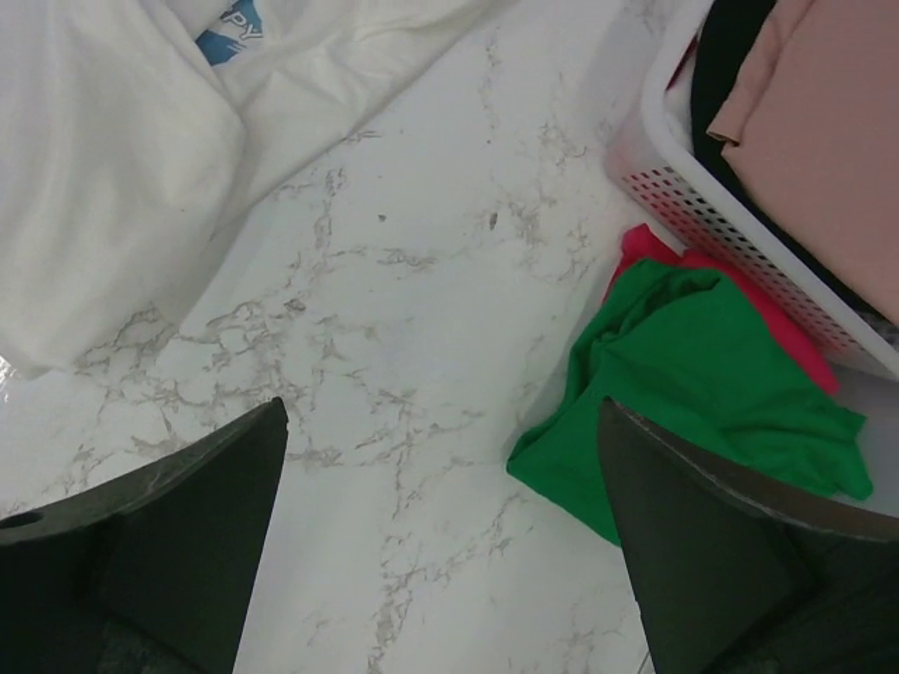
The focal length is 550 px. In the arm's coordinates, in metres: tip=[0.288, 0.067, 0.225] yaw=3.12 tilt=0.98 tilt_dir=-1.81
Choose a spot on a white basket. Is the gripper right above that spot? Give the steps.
White basket: pixel (703, 211)
Where the gripper would land: (336, 397)
Gap right in the picture ≈ 0.227 m
Gap up in the picture ≈ 0.122 m
Picture right, in the arm's axes = (cos(yaw), sin(yaw)) = (cos(3.12), sin(3.12)) = (-1.000, 0.022)
Picture up, in the arm's axes = (-sin(yaw), cos(yaw)) = (-0.022, -1.000)
Move = gap right × picture right + gap up × picture up = 0.227 × (-1.000, 0.022) + 0.122 × (-0.022, -1.000) = (-0.230, -0.117) m
Target = tip + move = (0.288, 0.067) + (-0.230, -0.117) = (0.058, -0.050) m
Distance to move = √((-0.230)² + (-0.117)²) = 0.258 m
Lined up (within 0.02 m)? 0.258 ≥ 0.02, so no
